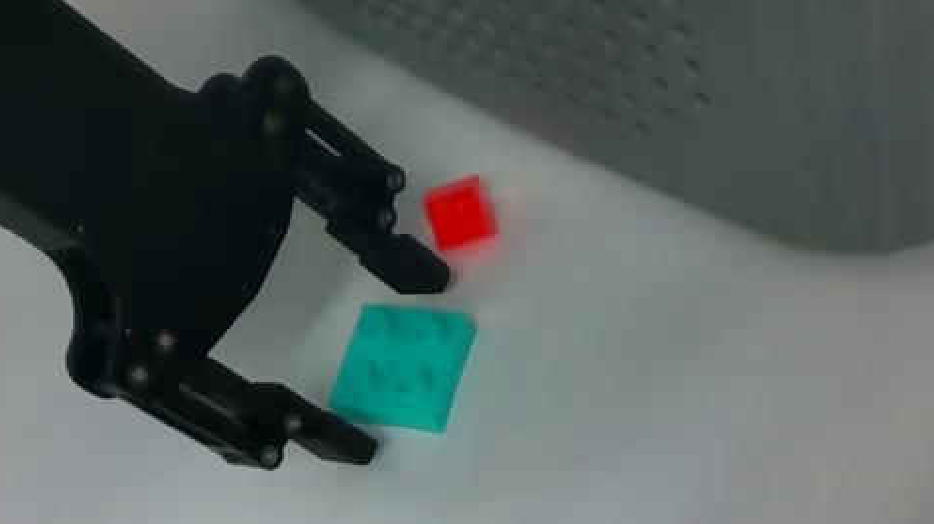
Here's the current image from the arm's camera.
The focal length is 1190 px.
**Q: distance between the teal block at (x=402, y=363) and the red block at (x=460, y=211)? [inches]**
1.8

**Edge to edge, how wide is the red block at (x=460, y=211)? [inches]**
0.7

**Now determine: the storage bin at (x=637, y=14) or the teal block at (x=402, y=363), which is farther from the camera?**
teal block

